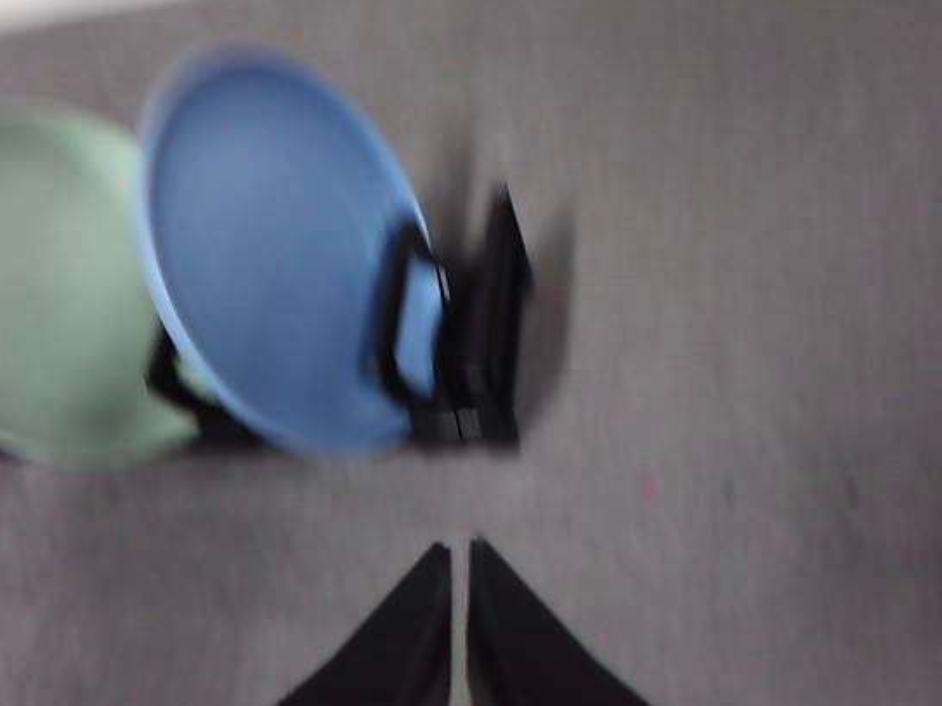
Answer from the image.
Query: How much does the wrist need to advance for the fingertips to be even with the blue plate located at (278, 247)?
A) 5.3 inches
B) 11.0 inches
Result: B
Query: Lateral offset, tool tip to the blue plate located at (278, 247)?
A) 3.5 inches right
B) 3.5 inches left
Result: B
